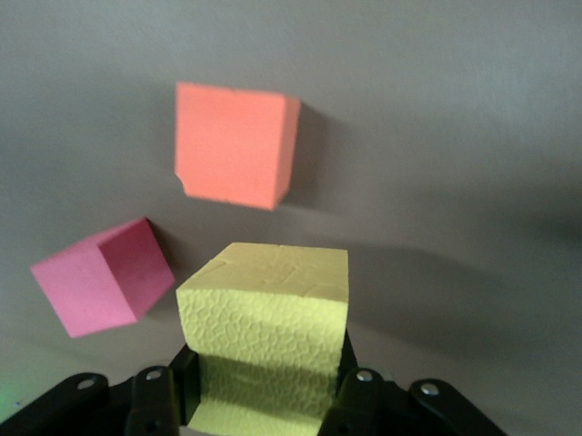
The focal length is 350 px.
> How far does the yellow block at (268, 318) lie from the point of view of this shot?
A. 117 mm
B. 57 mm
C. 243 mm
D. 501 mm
A
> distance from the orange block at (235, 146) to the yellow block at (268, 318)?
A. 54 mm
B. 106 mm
B
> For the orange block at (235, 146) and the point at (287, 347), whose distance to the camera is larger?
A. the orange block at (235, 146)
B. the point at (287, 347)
A
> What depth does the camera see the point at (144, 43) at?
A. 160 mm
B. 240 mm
B
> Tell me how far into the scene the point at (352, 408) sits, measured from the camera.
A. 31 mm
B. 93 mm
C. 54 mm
B
